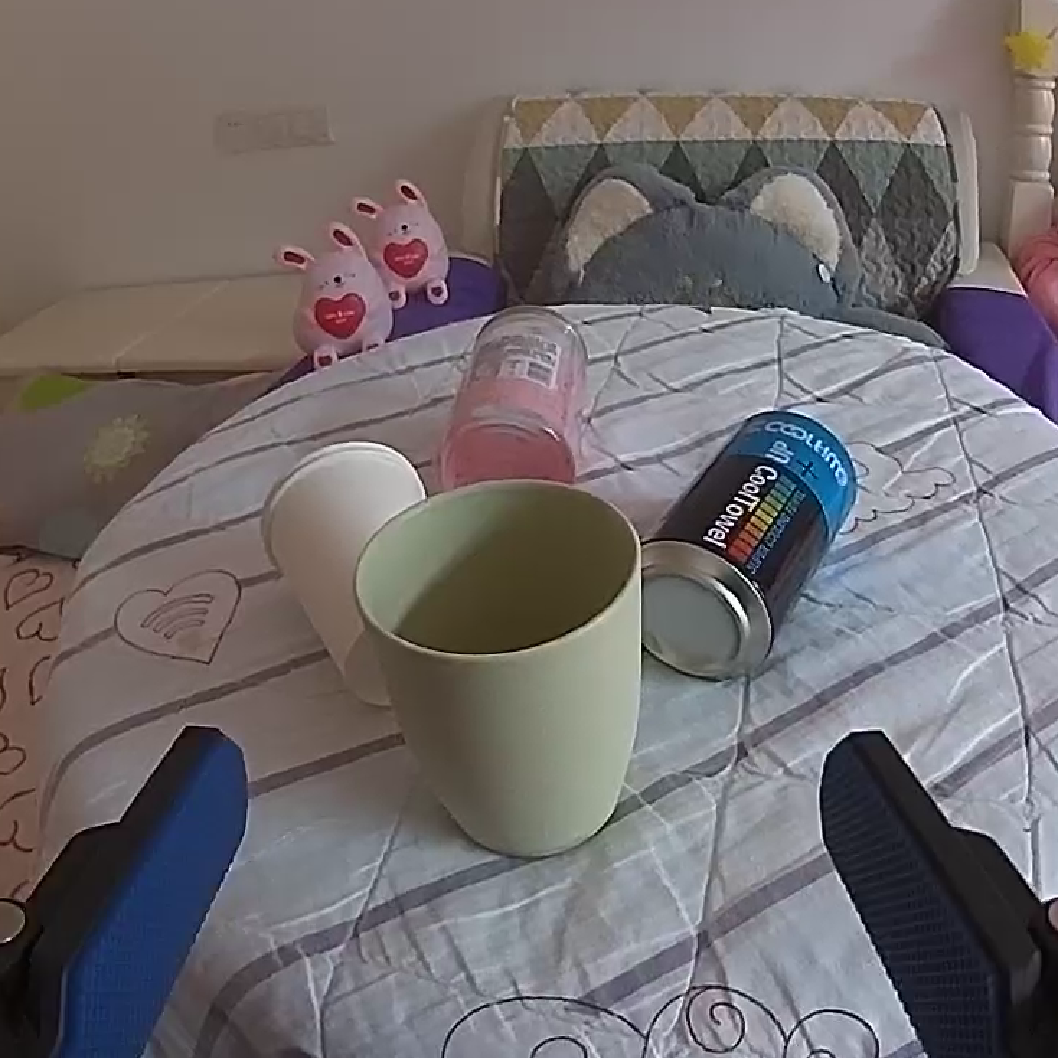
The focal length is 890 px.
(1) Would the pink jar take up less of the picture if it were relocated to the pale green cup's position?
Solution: no
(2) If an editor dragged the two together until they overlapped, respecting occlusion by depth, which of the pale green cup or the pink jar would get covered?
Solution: the pink jar
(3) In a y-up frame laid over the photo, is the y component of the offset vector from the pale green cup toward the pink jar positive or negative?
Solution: positive
